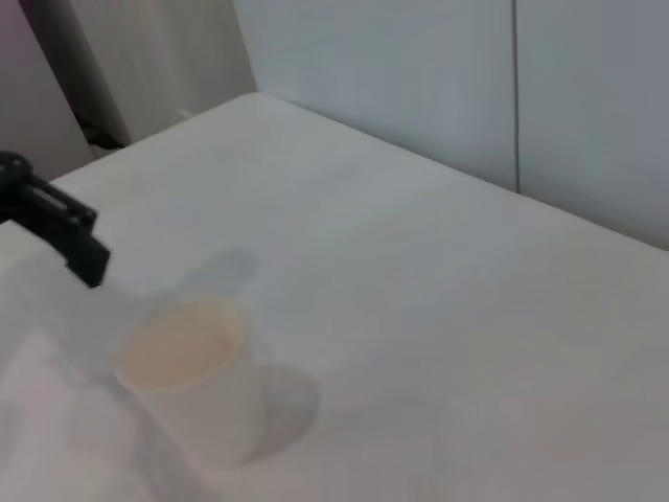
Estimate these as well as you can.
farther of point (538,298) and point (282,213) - Point (282,213)
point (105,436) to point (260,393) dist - 10 cm
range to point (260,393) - 36 cm
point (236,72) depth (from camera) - 106 cm
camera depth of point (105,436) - 38 cm
